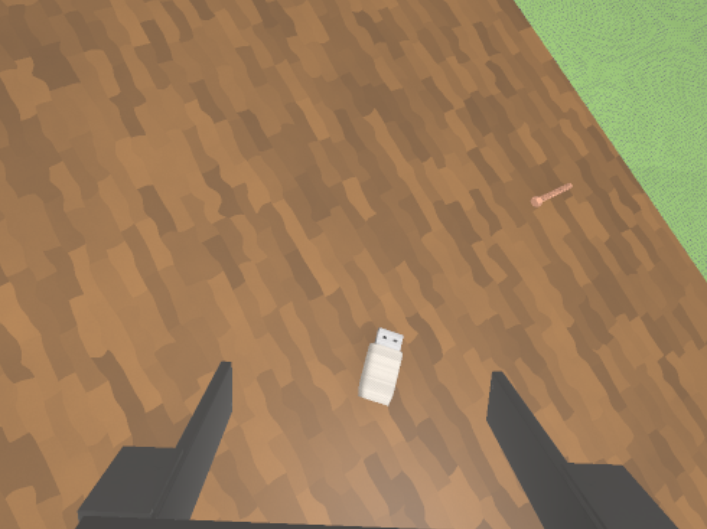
To line the gripper up with the bolt located at (549, 195), it should move 13.1cm to the right and 4.5cm up.
The left/right gap between the gripper fingers and the plug located at (381, 368) measures 1.6cm to the right.
The gripper's remaining advance to be level with the plug located at (381, 368) is 8.0cm.
With respect to the gripper tips, the lateral displacement of pixel (322, 339) is 1.5cm to the left.
The straight-line distance between the gripper tips and pixel (315, 457) is 10.0cm.
Ignoring sideways offset, the bolt located at (549, 195) is ahead of the fingertips along the gripper's axis by 15.8cm.
For the TCP to aim directly at pixel (393, 433), the required in-plane correction is 2.2cm to the right and 7.1cm down.
The distance between the lens and pixel (322, 339) is 23.2cm.
